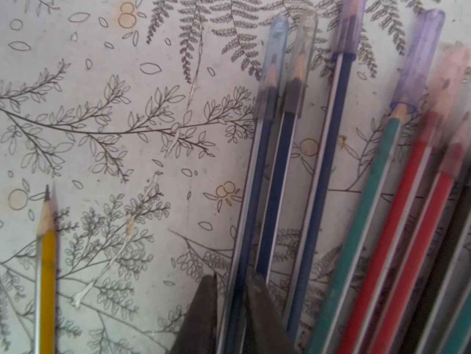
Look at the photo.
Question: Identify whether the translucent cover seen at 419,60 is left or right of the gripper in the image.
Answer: Going by the photo, right.

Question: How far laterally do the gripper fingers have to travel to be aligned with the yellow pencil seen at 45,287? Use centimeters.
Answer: From here, 7.9 cm left.

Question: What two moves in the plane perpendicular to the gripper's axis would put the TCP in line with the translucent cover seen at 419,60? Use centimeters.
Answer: Shift 8.5 cm right and 7.2 cm up.

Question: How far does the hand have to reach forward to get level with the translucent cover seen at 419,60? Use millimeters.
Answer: Approximately 56 mm.

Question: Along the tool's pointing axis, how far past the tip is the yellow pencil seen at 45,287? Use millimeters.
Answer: Approximately 7 mm.

